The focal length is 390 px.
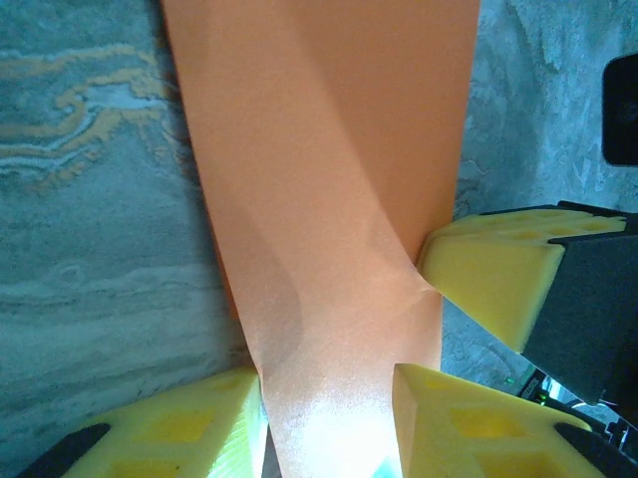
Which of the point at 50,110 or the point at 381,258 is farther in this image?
the point at 381,258

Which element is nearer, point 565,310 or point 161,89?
point 161,89

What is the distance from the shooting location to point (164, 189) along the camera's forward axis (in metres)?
0.07

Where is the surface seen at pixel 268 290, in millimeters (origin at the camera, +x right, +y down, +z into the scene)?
(-13, 12, 90)

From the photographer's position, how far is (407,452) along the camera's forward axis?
0.08 metres

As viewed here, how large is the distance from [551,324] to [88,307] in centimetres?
11.8

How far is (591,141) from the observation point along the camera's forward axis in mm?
288

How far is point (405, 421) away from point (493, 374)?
0.726ft

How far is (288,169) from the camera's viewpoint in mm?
84

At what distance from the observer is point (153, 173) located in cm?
6.4

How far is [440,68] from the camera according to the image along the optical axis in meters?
0.11

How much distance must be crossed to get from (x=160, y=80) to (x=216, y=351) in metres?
0.05

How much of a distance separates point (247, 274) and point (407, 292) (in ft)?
0.23

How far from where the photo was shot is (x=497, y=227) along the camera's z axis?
134 millimetres

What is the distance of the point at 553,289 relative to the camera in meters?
0.11

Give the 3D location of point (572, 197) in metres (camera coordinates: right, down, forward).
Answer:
(0.188, -0.032, 0.293)
